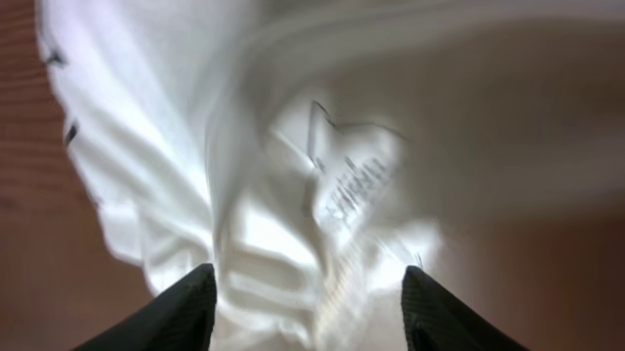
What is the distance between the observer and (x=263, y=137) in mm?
164

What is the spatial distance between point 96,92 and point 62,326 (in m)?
0.249

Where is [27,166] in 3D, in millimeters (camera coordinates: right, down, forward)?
(-198, -5, 221)

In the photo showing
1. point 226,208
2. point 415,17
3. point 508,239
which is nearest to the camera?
point 415,17

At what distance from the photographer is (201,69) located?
159 mm

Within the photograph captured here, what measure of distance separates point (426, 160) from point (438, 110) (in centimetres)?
2.4

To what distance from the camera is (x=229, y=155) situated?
0.173 meters

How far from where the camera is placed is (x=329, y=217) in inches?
6.78

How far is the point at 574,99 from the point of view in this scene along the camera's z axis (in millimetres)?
127

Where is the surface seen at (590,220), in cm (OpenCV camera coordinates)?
(12.9, 2.2, 14.4)

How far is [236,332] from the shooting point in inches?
8.74

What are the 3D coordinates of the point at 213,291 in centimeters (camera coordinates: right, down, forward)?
(-2.8, 3.4, 9.3)

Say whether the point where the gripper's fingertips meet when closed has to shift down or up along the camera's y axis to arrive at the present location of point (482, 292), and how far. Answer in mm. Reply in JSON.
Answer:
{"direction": "down", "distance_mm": 30}

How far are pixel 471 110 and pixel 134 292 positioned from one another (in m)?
0.266

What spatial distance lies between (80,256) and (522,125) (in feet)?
1.009

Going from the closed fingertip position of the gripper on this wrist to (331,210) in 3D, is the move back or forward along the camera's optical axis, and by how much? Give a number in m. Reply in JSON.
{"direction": "forward", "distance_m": 0.075}

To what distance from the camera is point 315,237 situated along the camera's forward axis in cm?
17.7

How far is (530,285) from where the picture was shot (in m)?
0.164

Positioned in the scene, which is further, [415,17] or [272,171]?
[272,171]

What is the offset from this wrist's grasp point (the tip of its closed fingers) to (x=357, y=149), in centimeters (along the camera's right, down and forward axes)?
(2.4, -4.7, 6.2)

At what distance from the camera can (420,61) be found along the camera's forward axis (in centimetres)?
13.5

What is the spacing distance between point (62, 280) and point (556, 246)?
0.352m

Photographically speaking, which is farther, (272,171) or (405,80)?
(272,171)

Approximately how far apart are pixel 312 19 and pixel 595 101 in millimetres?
120

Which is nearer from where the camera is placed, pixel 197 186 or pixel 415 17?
pixel 415 17

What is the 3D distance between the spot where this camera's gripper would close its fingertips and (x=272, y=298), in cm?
11.6

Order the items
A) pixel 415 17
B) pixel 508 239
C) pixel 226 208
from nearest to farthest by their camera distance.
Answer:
1. pixel 415 17
2. pixel 508 239
3. pixel 226 208
